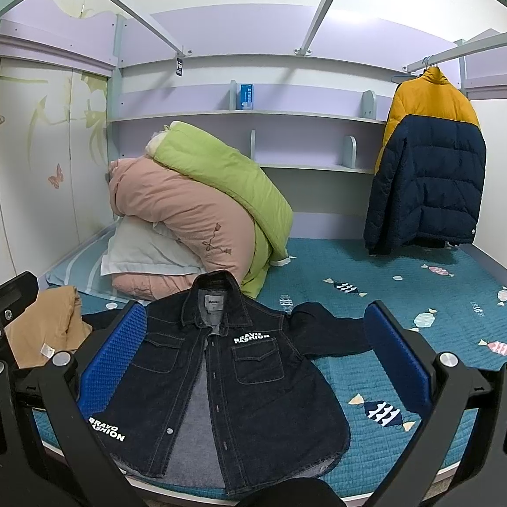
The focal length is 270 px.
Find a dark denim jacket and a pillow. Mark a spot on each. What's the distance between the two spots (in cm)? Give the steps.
Dark denim jacket: at (276, 417), depth ≈ 45.6 cm
Pillow: at (135, 247), depth ≈ 80.9 cm
Gap across the image ≈ 52.6 cm
Depth gap = 80.9 − 45.6 = 35.3 cm
Distance = √(gap across the image² + depth gap²) = √(52.6² + 35.3²) = 63.3 cm
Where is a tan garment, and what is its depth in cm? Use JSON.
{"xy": [50, 324], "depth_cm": 47.2}
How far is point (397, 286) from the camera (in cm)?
93.9
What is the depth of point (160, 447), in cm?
36.6
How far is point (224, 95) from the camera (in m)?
1.178
